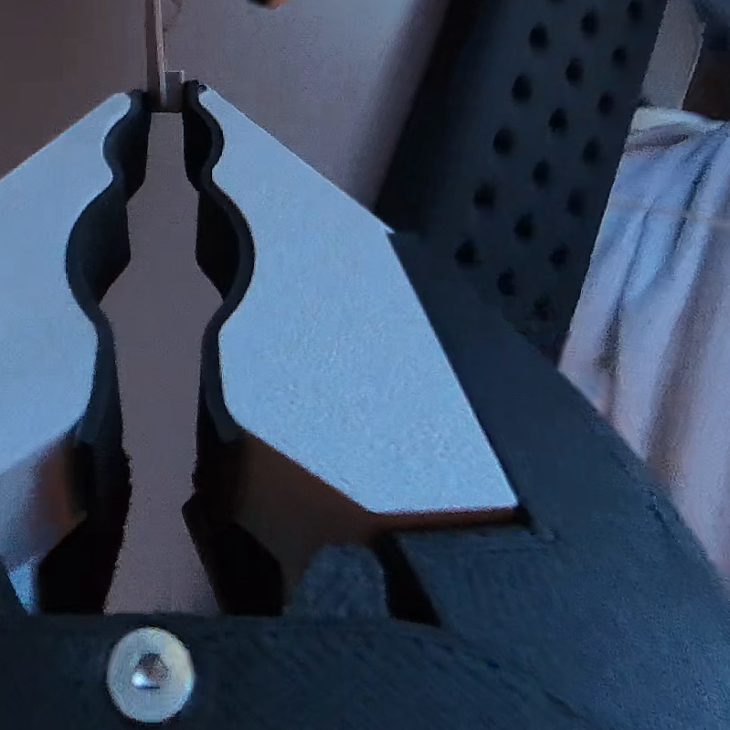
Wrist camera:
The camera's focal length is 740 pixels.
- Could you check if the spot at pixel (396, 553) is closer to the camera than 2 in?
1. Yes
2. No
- 2
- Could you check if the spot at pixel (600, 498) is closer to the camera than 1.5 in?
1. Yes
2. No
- 2
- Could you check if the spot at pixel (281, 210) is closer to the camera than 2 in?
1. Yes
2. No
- 2
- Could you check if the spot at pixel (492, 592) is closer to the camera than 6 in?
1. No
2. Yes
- 2
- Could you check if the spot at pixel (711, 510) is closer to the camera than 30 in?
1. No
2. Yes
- 2
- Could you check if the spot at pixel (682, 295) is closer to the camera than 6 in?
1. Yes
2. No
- 2
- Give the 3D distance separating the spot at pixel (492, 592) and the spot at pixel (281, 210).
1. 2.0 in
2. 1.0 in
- 1
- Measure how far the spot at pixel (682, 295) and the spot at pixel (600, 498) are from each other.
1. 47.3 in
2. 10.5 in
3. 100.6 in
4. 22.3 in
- 2
